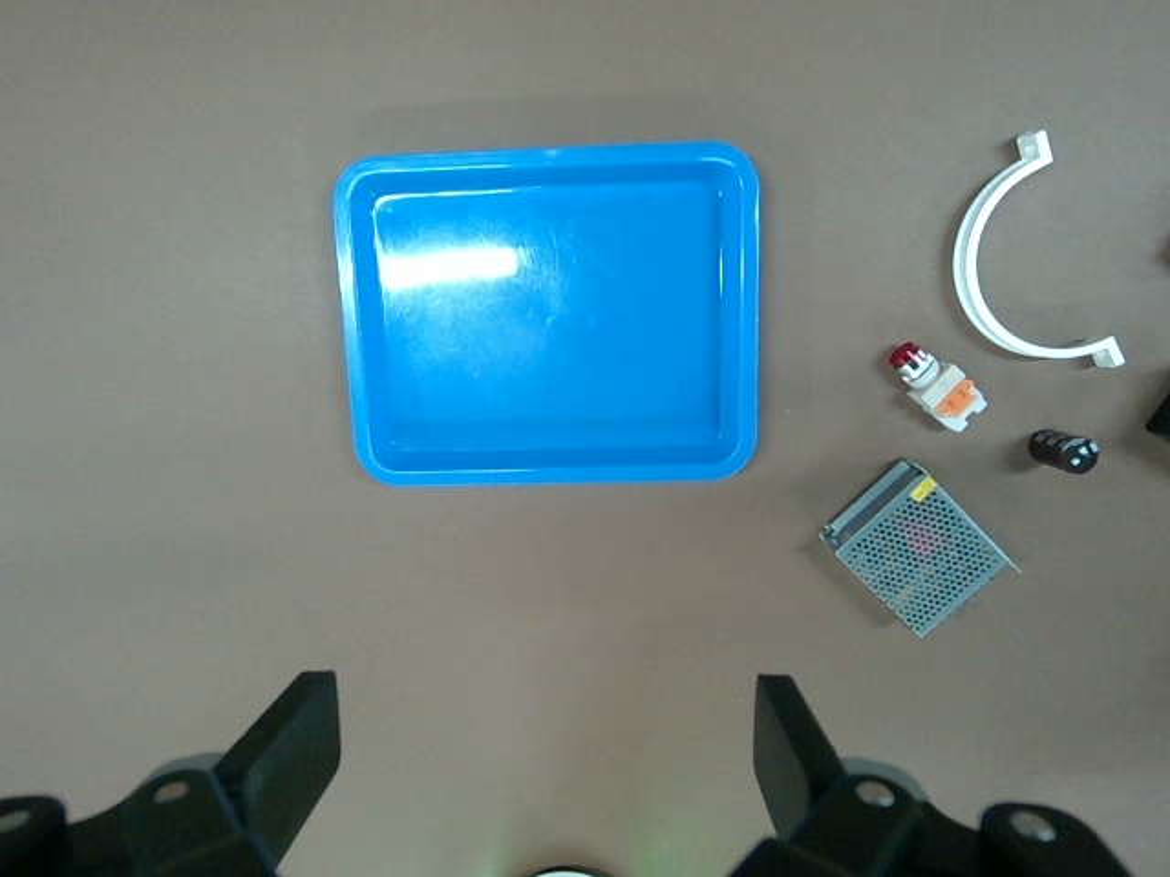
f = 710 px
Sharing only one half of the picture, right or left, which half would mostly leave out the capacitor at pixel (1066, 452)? left
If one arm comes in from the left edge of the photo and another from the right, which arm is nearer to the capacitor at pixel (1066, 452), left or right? right
